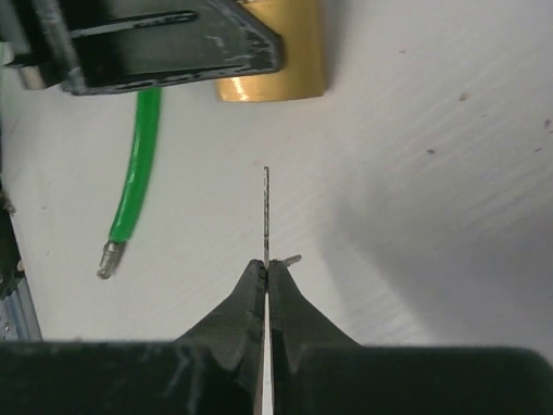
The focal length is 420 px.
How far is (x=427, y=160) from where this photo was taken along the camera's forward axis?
0.505 feet

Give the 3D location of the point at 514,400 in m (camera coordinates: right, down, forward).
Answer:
(0.018, 0.015, 0.032)

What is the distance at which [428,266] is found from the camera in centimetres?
15.4

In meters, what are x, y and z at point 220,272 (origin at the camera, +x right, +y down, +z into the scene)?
(-0.030, 0.035, 0.226)

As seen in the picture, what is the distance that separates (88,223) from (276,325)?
10.71 inches

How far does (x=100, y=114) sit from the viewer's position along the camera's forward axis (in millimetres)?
302

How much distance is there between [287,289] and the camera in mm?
112

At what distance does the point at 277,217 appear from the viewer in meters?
0.20

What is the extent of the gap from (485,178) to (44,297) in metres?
0.38

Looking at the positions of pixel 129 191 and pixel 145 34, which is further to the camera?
pixel 129 191

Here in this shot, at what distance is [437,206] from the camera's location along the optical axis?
0.499 feet

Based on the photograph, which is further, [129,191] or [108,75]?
[129,191]

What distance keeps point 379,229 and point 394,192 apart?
0.052 feet

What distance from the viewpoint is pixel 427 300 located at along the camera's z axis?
0.15 metres

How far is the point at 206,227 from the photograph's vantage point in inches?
9.13

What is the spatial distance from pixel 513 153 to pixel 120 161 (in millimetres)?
238

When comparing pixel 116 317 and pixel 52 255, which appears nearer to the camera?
pixel 116 317
